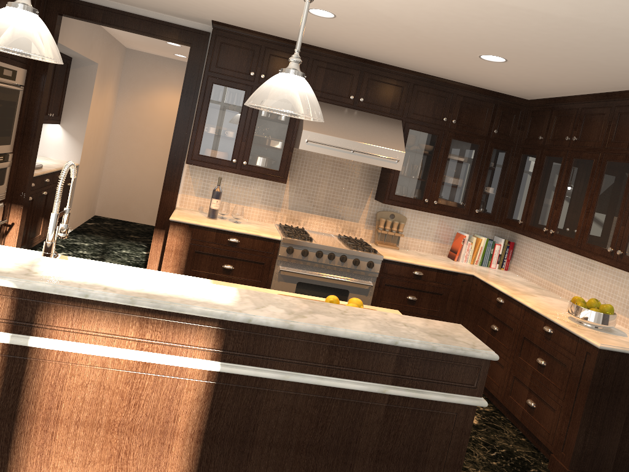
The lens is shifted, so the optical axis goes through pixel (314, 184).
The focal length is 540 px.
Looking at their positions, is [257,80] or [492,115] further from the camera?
[492,115]

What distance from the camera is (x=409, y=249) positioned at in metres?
5.48

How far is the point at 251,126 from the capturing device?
4.80m

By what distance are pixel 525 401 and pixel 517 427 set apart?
0.84 feet

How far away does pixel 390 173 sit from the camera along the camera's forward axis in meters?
5.06

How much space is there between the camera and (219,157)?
4784 mm

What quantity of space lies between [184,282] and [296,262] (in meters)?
2.58

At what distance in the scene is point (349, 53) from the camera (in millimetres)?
4825

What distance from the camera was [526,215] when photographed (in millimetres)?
4884

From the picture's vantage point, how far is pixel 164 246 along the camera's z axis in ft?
16.6

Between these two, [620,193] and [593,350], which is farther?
[620,193]

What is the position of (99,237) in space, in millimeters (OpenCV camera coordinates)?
(-2778, 683, 7017)

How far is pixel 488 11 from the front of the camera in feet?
9.32

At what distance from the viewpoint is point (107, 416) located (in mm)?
1845

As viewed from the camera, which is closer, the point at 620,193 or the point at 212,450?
the point at 212,450

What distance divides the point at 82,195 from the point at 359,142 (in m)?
4.36

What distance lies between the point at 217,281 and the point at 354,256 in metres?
2.03

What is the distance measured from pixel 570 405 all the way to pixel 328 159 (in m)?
2.86

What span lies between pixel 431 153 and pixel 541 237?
1220 millimetres

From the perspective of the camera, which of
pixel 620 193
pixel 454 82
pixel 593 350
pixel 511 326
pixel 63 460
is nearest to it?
pixel 63 460

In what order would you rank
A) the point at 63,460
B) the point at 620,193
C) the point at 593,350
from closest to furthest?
the point at 63,460 < the point at 593,350 < the point at 620,193

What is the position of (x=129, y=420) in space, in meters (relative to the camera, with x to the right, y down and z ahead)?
(-0.63, 0.81, 1.86)

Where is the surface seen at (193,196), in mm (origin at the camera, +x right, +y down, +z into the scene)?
(-1134, 114, 5068)
